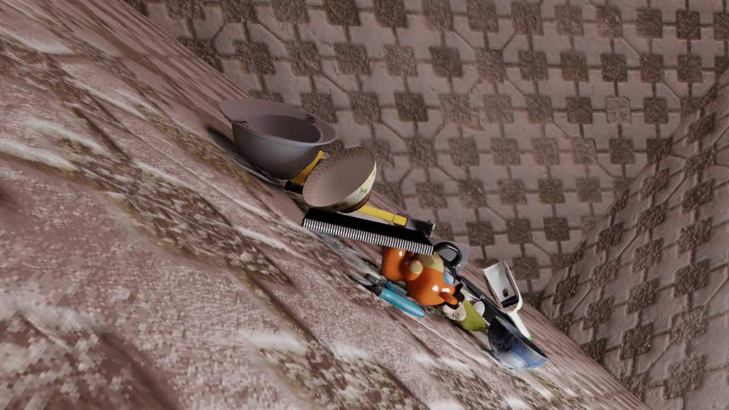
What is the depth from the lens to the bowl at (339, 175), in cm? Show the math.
Edge pixels: (305, 180), (374, 180)
Actual size parallel to the image plane ≈ 12.3 cm
Apparent size = 374 − 305 = 69 px
Focal length ≈ 520 px
Distance = focal length × actual size ÷ apparent size = 520 × 12.3 ÷ 69 = 92.7 cm
